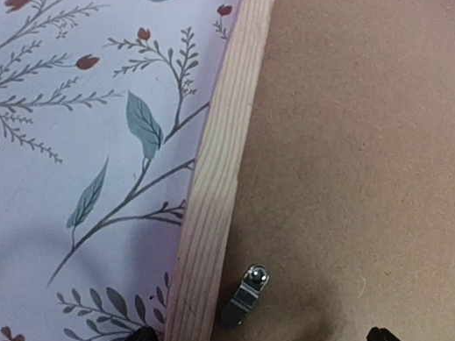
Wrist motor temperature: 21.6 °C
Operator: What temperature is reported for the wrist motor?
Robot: 21.6 °C
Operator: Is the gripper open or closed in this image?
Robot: It appears to be open.
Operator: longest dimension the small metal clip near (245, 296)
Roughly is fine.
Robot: It comes to about 1 inch.
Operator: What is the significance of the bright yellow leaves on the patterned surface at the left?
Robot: The leaves are grey-green, not yellow.
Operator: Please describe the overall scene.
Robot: A pale wooden strip runs from the top to the bottom of the view, separating a light surface with a botanical print on the left from a plain brown board on the right. A small metallic fitting lies on the brown board near the strip. Dark tips, likely those of the gripper, are visible at the bottom edge.
